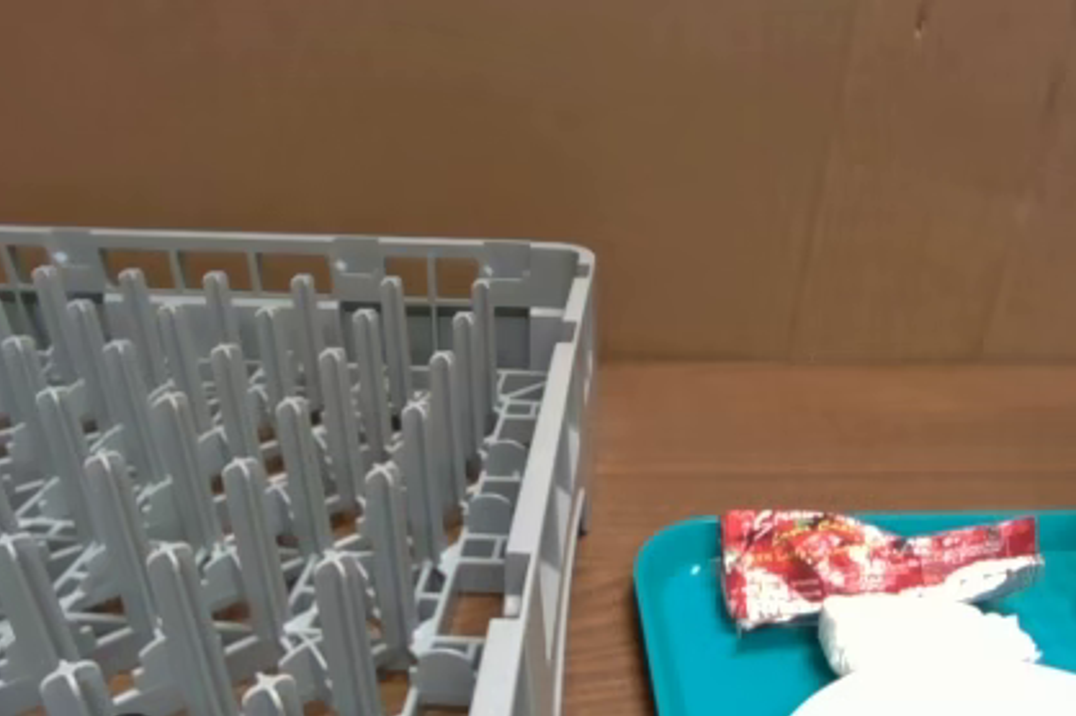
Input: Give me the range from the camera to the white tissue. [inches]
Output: 12.4 inches.
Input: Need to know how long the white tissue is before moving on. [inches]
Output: 3.2 inches.
